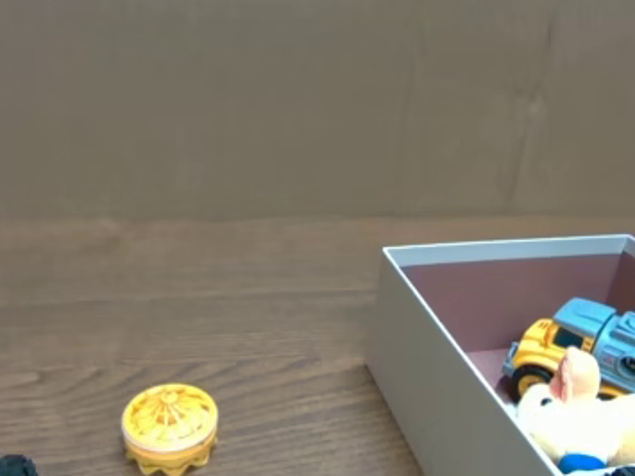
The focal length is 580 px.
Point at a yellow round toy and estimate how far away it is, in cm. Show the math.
Position in the image: (172, 412)
Opposite edges: (122, 430), (217, 430)
Size in pixels = 217 - 122 = 95 px
Real size ~ 5.0 cm
Depth = focal length * real size / size in pixels = 580 * 5.0 / 95 = 30.5 cm
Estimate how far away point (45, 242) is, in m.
0.54
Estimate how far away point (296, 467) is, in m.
0.32
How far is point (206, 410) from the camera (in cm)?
32.5
